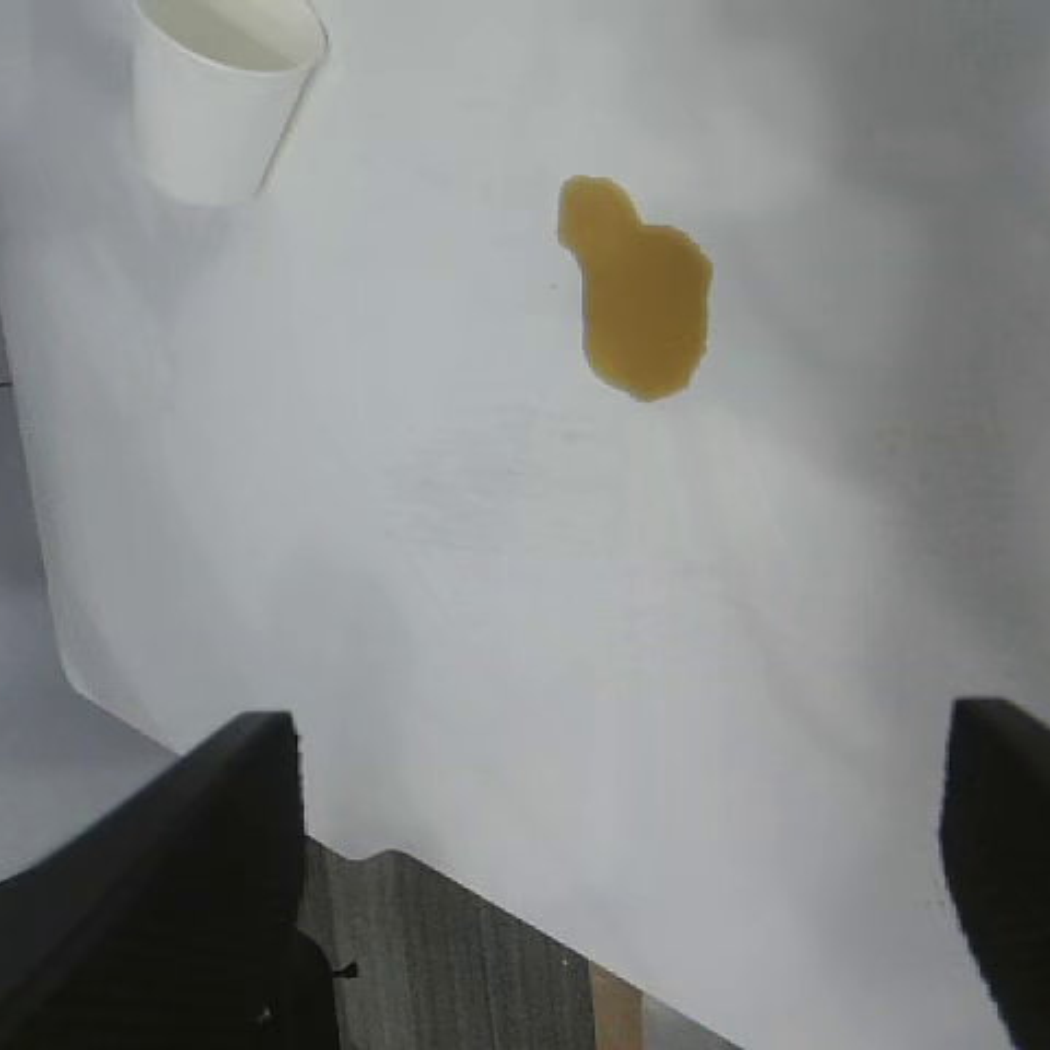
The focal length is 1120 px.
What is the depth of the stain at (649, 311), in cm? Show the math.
True span ≈ 6.8 cm
Opposite edges: (620, 187), (669, 395)
Span in the image = √((669 - 620)² + (395 - 187)²) = 214 px
Depth = focal length × true span / span in the image = 1120 × 6.8 / 214 = 35.6 cm
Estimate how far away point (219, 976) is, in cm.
9.9
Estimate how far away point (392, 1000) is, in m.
2.053
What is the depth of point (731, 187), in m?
0.326
